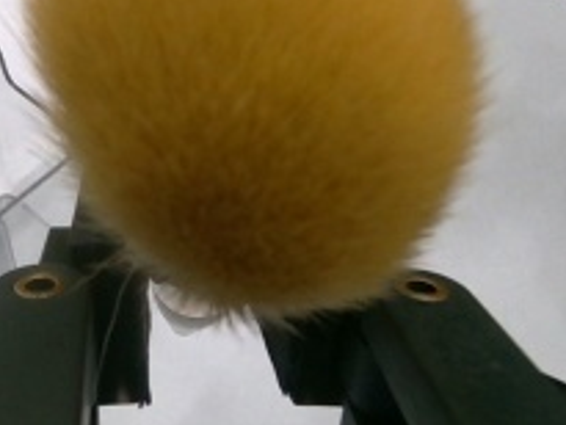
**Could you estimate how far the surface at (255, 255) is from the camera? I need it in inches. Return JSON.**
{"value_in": 2.7}

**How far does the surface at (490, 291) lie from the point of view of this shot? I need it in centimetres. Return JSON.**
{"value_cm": 32.5}

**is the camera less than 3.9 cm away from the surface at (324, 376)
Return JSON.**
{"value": false}

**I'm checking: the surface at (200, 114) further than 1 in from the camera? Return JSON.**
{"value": true}

